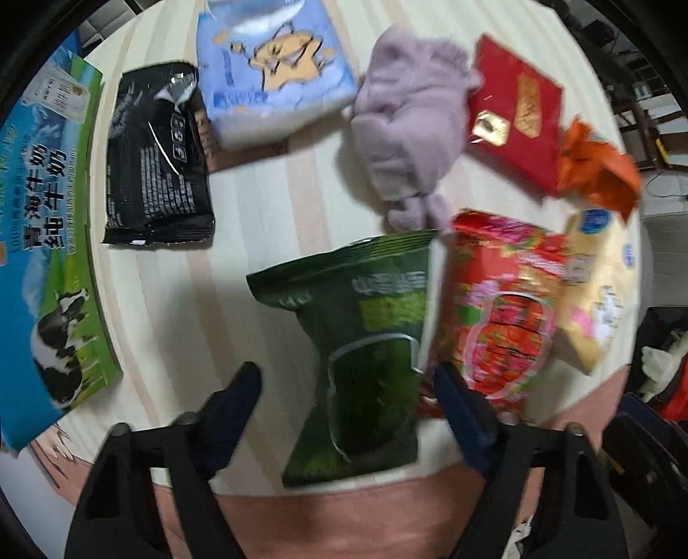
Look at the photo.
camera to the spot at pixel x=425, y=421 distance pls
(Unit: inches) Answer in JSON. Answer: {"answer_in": 4.7}
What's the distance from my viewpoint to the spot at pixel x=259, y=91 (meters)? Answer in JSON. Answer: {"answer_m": 0.084}
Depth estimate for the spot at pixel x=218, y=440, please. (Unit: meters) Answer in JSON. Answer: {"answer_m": 0.063}
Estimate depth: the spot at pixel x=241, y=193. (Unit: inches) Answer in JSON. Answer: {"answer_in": 3.7}
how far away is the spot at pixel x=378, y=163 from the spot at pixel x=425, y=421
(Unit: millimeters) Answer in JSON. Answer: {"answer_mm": 124}
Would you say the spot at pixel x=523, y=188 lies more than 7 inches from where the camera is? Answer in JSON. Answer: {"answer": false}
